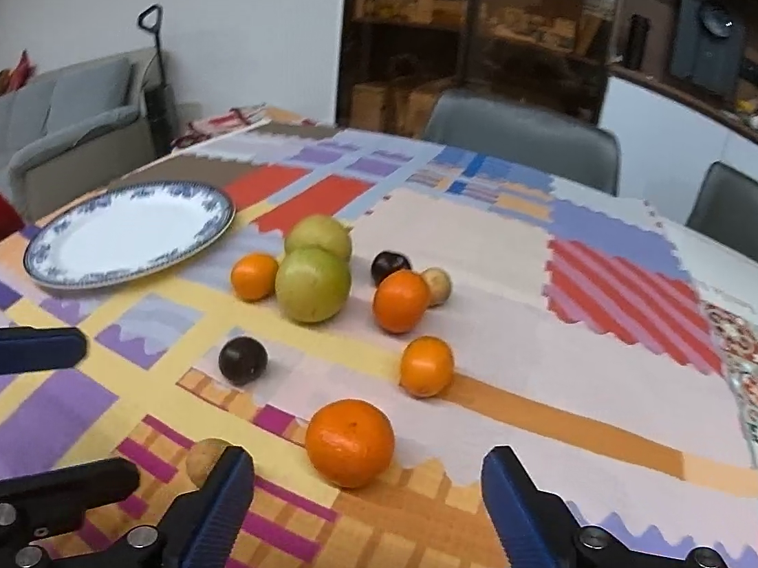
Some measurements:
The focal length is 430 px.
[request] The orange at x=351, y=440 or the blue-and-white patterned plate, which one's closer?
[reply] The orange.
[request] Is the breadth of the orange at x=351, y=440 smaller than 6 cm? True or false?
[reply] True.
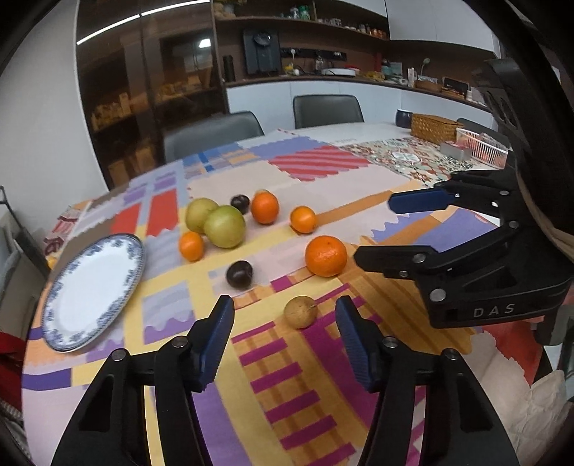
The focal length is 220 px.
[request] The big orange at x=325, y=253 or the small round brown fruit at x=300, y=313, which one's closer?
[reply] The small round brown fruit.
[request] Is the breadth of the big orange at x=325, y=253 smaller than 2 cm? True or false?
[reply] False.
